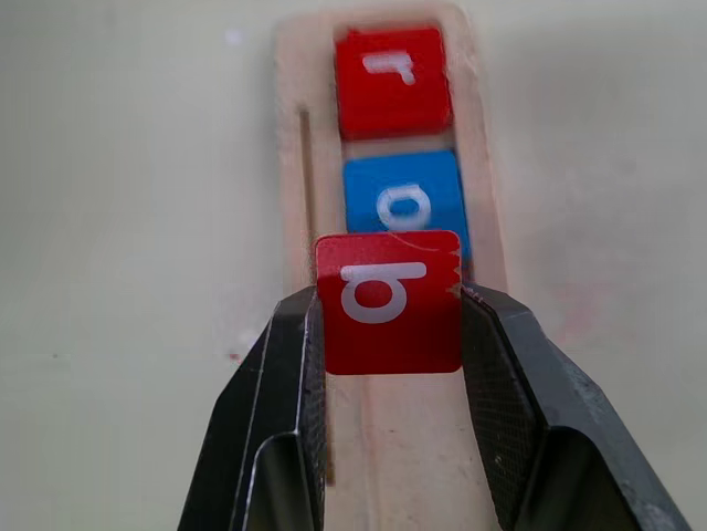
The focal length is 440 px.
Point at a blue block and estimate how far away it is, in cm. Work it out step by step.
Location: (399, 193)
Edges: (345, 214), (463, 204)
Span in pixels = sqrt((463 - 345)^2 + (214 - 204)^2) = 118 px
True span: about 3.1 cm
Depth = focal length * true span / span in pixels = 440 * 3.1 / 118 = 11.6 cm
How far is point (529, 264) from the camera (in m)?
0.116
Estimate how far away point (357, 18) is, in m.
0.127
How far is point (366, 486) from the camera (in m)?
0.109
